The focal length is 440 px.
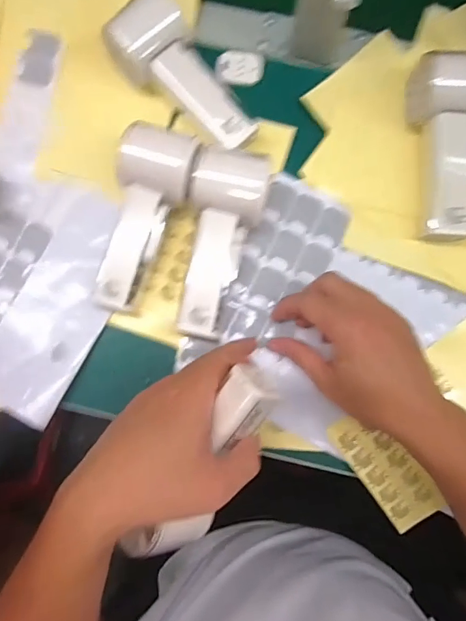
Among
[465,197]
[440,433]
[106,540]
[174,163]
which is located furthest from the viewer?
[465,197]

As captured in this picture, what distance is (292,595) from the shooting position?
1.078 feet

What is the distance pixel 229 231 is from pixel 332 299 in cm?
9.7

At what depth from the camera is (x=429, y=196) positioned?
15.67 inches

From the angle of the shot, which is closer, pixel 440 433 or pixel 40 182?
pixel 440 433

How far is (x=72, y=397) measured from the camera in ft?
1.18

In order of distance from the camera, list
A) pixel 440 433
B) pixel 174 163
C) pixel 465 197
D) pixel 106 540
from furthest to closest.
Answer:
1. pixel 465 197
2. pixel 174 163
3. pixel 440 433
4. pixel 106 540

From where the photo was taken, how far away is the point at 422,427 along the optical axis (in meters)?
0.30

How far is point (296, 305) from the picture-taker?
0.35m

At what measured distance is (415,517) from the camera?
14.36 inches

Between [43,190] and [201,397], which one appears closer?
[201,397]

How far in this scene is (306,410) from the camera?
36.9 centimetres

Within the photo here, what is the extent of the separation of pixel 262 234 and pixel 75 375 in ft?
0.65

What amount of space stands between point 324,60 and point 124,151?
202 mm

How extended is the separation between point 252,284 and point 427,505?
227 mm

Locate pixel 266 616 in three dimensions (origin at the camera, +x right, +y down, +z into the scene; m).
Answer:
(0.022, 0.208, 0.305)

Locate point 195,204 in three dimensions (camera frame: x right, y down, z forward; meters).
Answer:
(-0.030, -0.085, 0.353)

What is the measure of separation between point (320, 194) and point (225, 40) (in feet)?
0.56

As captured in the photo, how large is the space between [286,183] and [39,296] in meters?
0.24

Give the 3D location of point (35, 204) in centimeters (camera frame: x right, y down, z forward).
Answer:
(-17.4, -9.4, 37.9)

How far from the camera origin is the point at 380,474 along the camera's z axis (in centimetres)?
36.1

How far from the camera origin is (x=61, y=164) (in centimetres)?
38.3
